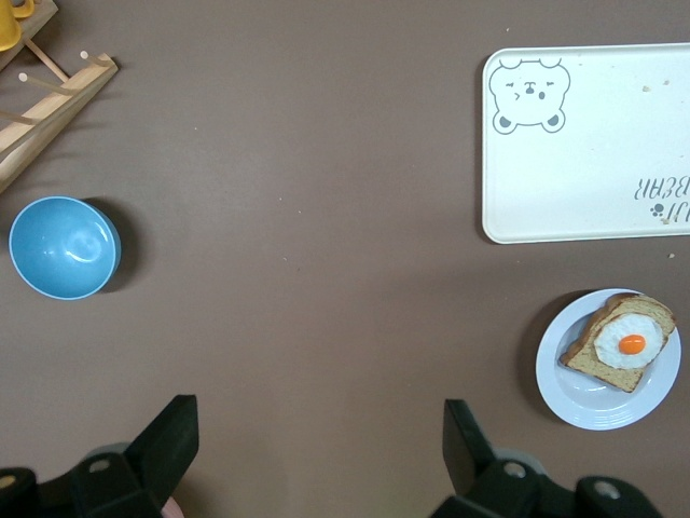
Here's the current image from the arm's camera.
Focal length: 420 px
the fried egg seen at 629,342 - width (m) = 0.10
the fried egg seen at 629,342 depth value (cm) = 59
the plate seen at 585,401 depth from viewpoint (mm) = 632
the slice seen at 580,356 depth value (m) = 0.60
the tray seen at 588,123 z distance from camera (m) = 0.59
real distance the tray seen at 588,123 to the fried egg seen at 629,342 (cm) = 32
